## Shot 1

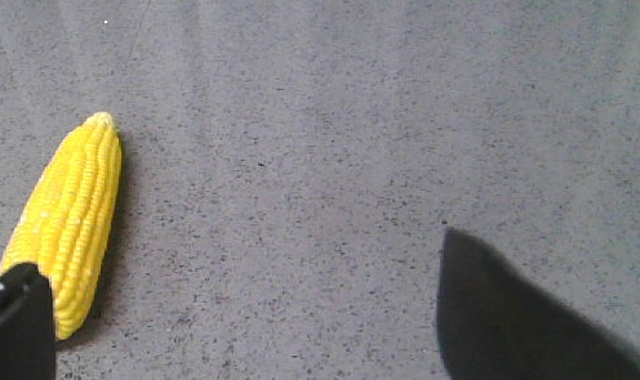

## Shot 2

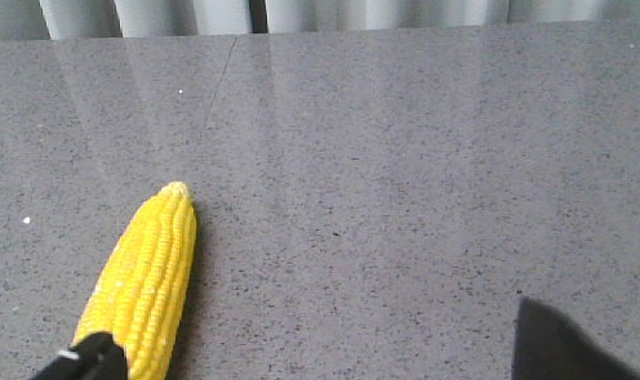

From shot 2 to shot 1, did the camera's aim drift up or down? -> down
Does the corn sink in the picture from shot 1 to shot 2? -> yes
